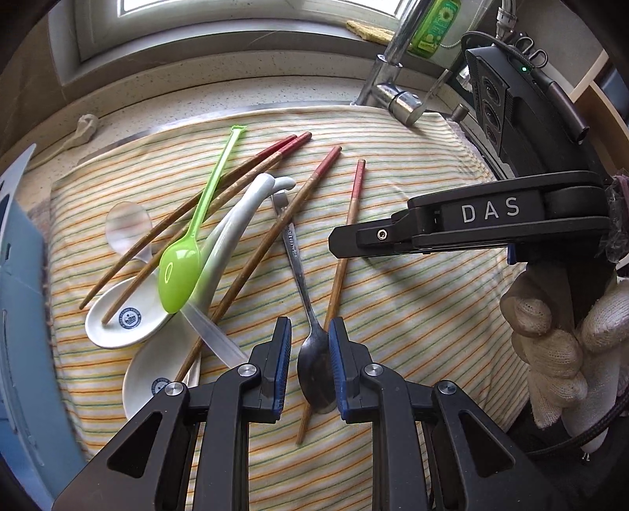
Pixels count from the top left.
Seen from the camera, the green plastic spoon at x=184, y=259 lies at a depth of 4.3 in.
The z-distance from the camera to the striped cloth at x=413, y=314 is 6.2 in.
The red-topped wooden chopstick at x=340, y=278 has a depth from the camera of 6.0 in.
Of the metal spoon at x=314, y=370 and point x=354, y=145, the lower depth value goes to the metal spoon at x=314, y=370.
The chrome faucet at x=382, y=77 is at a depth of 9.1 in.
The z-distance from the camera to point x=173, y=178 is 6.1 in.
